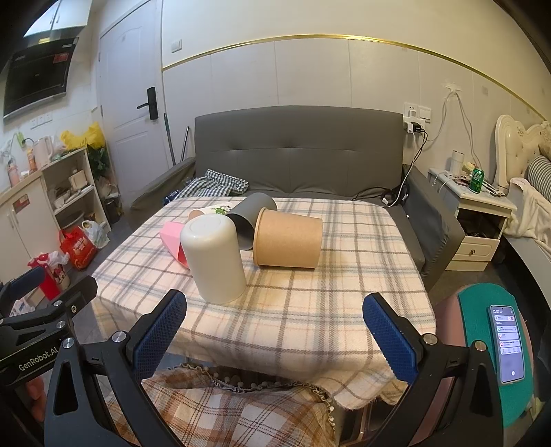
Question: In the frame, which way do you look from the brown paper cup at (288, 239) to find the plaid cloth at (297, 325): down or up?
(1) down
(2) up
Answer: (1)

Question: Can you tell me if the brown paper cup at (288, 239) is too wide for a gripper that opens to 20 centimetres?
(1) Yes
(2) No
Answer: (2)

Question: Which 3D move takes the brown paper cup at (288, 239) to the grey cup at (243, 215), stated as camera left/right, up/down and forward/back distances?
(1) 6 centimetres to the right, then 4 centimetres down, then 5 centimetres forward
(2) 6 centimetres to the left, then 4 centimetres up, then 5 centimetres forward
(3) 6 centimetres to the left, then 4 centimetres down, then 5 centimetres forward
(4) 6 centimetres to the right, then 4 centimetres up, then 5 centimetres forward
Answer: (2)

